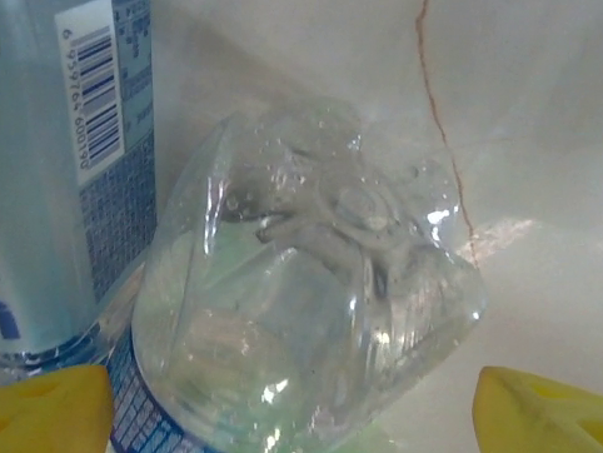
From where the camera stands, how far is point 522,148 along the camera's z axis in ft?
0.33

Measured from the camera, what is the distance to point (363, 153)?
0.11 m

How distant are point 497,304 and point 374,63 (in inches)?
2.65

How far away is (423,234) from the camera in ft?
0.39

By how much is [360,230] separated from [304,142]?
0.080ft

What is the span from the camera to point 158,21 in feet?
0.36

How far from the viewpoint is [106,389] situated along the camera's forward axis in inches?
3.63

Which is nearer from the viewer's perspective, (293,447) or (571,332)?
(293,447)

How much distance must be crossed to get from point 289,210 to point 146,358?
43mm

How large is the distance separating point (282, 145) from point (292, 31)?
25mm

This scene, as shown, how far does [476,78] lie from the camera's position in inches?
3.76

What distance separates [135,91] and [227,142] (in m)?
0.02

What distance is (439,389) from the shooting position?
0.15 meters

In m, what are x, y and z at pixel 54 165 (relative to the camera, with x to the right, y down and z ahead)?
(-0.045, -0.011, 0.088)

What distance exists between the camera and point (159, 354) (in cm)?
9.8

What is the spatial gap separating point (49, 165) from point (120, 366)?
1.78 inches

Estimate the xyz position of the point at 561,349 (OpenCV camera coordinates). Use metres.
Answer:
(0.065, 0.031, 0.126)

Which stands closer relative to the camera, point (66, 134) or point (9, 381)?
point (66, 134)

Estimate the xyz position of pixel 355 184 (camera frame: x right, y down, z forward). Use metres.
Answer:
(0.012, -0.010, 0.113)

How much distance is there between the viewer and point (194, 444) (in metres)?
0.10
